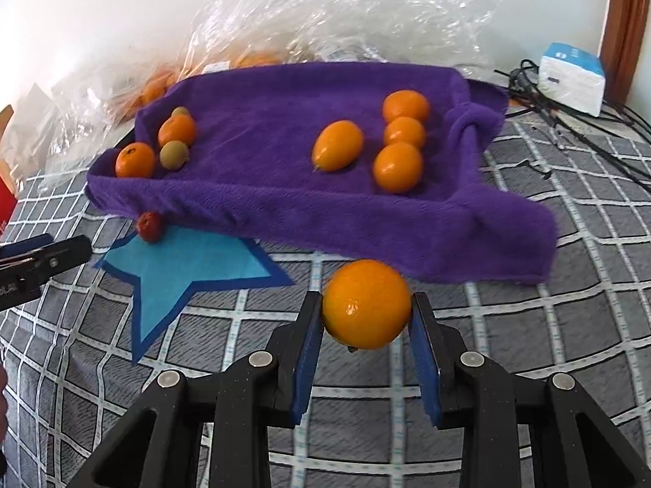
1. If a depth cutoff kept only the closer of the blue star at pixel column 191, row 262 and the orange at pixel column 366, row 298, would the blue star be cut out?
yes
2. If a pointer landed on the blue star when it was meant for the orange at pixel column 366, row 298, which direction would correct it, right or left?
right
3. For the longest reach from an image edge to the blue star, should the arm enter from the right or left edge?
right
